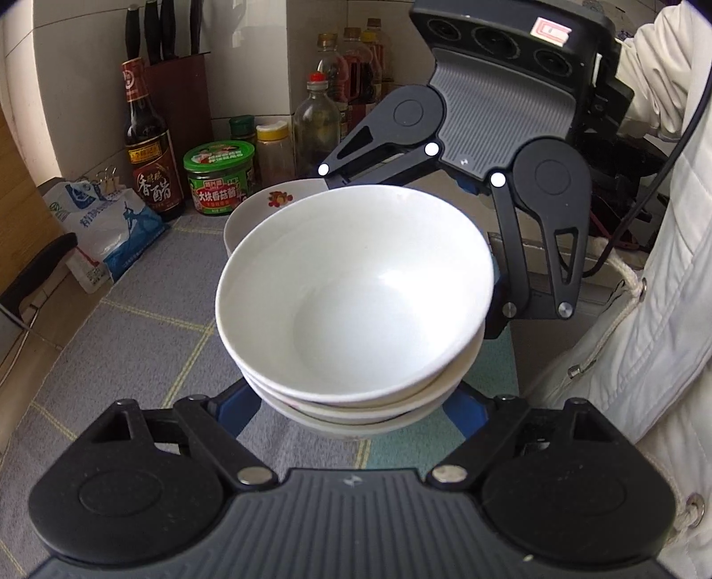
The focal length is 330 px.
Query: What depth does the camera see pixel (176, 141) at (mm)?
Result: 399 millimetres
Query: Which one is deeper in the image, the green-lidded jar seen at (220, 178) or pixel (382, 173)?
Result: the green-lidded jar seen at (220, 178)
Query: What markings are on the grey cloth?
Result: Yellowish crossing lines
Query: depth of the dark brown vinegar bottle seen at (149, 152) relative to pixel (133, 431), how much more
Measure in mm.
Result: 277 millimetres
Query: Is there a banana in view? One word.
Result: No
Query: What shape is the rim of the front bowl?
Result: Round
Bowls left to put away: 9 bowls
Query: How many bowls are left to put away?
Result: 9 bowls
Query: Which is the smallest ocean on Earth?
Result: The Arctic Ocean
